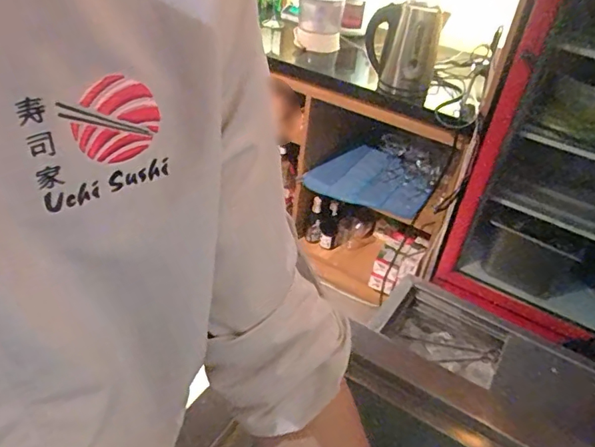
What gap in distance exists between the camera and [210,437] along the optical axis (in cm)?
49.4

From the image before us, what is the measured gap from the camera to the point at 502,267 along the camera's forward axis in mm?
1440

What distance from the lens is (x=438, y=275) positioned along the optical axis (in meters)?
1.538

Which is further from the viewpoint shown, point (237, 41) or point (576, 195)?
point (576, 195)

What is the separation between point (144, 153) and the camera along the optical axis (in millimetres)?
234

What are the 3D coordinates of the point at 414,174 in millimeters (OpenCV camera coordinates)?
(374, -157, 1566)

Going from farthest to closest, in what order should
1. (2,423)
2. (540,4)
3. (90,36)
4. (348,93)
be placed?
(348,93), (540,4), (2,423), (90,36)

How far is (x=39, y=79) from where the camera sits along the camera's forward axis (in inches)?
7.60

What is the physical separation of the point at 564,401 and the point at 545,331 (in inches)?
20.66

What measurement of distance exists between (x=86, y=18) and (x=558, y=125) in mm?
1351

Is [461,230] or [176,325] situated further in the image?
[461,230]

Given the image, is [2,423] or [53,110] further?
[2,423]

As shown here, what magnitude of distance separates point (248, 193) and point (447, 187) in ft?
4.025

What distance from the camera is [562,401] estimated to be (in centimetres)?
90.9

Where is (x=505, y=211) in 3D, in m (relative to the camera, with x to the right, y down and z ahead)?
(0.596, -0.035, 1.399)

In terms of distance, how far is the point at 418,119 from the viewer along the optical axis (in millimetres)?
1295

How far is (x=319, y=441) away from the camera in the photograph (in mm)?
353

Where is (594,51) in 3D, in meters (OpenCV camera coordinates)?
(0.688, -0.399, 1.132)

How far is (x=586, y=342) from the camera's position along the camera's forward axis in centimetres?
132.5

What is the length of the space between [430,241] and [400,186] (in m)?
0.211

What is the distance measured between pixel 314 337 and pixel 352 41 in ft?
4.950

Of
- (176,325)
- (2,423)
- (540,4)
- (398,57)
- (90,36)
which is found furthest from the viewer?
(398,57)

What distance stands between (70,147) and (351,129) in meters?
1.559
